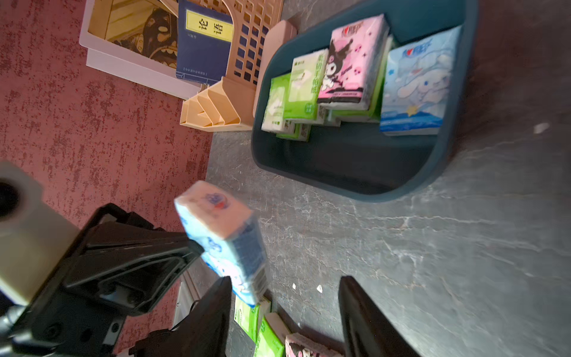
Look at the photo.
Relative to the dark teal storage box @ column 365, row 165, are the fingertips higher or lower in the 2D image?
The fingertips are lower in the 2D image.
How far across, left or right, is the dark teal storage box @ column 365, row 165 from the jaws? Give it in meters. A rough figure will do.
With respect to the gripper tips, the lateral displacement of the dark teal storage box @ column 365, row 165 is 0.09 m right.
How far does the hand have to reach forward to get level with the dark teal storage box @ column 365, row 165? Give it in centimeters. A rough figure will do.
Along where the gripper points, the separation between its tips and the dark teal storage box @ column 365, row 165 is 14 cm.
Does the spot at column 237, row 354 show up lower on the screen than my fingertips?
Yes.
